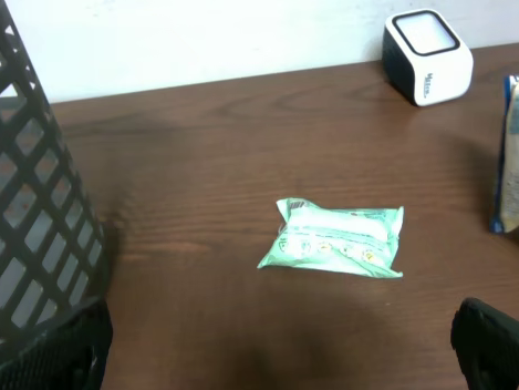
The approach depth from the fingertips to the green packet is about 19.6 centimetres.
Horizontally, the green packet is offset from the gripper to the right.
